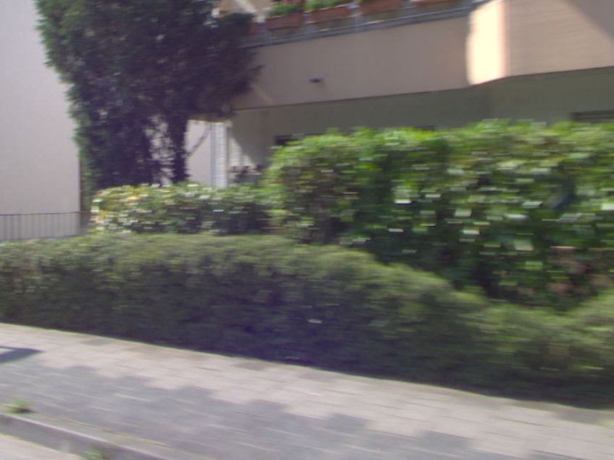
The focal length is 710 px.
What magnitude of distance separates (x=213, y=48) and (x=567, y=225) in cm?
698

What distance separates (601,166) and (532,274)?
3.10 ft

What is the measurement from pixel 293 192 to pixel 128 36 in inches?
151

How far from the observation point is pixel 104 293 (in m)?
7.06

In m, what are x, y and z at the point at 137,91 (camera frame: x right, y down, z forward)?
(-2.34, -1.85, 9.52)

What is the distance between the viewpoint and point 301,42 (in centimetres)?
1061

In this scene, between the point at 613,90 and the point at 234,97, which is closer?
the point at 613,90

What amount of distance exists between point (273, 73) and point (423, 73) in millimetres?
2271

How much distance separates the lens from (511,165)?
612cm

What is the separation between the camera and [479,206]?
20.6ft

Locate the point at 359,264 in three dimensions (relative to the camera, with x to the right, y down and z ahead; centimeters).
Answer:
(39, 26, 580)

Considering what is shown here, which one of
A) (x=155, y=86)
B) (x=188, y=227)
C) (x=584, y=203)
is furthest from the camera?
(x=155, y=86)

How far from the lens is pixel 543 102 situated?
10406 mm

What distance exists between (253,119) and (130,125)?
3.17 meters

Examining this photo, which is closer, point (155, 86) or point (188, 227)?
point (188, 227)

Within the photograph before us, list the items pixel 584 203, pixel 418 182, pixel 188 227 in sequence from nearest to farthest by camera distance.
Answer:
1. pixel 584 203
2. pixel 418 182
3. pixel 188 227

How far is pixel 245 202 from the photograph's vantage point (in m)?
7.83

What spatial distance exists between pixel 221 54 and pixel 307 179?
3.93 meters

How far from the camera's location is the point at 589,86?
1016 cm

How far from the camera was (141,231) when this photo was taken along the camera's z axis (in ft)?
27.0

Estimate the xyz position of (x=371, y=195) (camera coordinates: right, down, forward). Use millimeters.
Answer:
(564, -308, 6769)

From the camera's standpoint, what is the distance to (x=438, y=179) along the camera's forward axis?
6.46 meters
